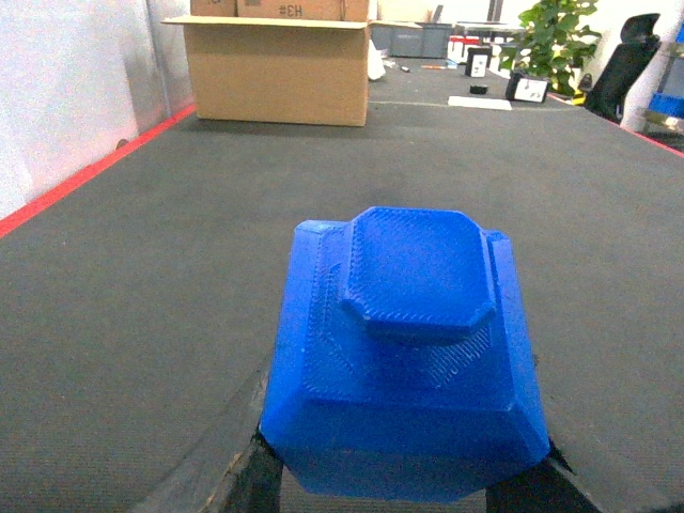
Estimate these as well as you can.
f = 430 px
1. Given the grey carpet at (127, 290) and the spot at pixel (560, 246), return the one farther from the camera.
The spot at pixel (560, 246)
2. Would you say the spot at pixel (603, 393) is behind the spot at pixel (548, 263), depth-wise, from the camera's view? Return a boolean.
False
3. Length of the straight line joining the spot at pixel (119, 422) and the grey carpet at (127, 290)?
19.2 cm
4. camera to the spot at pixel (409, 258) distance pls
6.8 cm
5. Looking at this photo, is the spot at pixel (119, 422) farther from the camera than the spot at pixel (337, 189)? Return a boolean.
False
